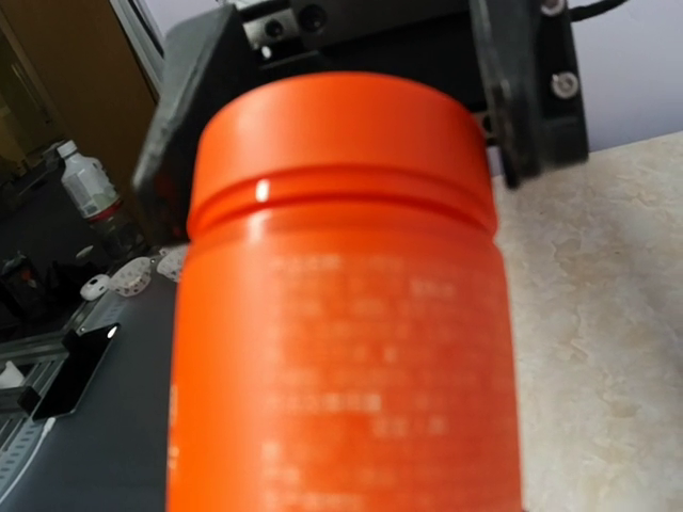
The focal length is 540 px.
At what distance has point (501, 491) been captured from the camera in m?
0.062

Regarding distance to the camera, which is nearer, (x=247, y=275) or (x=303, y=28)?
(x=247, y=275)

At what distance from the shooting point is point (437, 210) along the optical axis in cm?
7.1

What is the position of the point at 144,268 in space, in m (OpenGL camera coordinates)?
(-0.293, -0.018, -0.807)

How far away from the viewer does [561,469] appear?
322 mm

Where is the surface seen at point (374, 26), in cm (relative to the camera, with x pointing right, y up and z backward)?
(1.0, 6.2, -14.0)

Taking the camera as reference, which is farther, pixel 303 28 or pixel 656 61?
pixel 656 61

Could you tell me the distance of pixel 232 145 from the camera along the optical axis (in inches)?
2.92

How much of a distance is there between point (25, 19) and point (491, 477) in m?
1.004

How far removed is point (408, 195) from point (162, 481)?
465 mm

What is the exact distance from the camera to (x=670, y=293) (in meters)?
0.400

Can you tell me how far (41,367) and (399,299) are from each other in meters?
0.789

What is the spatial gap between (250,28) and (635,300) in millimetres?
386

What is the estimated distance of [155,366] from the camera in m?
0.607

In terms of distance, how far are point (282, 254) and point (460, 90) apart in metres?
0.114

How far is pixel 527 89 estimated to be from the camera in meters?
0.073

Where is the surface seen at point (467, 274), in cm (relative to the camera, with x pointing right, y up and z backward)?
(1.7, -0.2, -6.7)

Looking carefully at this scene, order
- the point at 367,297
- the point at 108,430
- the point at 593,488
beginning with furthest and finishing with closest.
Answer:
the point at 108,430 > the point at 593,488 > the point at 367,297

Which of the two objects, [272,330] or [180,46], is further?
[180,46]

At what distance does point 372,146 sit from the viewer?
67 mm

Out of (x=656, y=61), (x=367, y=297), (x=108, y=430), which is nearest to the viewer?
(x=367, y=297)

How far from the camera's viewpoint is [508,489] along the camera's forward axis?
0.064 m

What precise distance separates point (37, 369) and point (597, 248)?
0.725 metres
